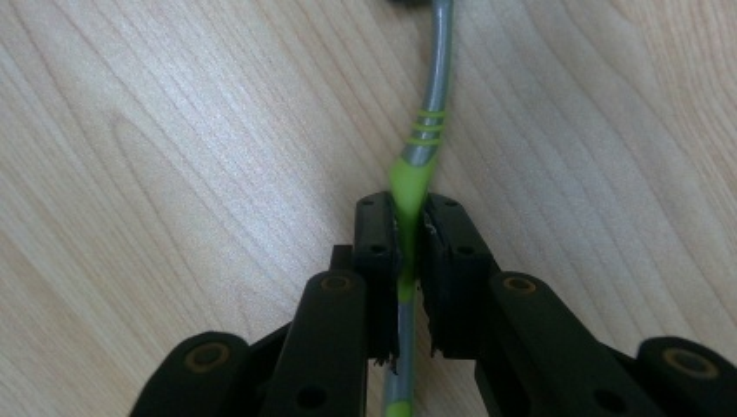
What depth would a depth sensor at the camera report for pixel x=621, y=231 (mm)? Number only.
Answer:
111
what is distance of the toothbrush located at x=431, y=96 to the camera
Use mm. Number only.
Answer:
98
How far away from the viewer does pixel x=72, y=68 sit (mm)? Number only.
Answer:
98
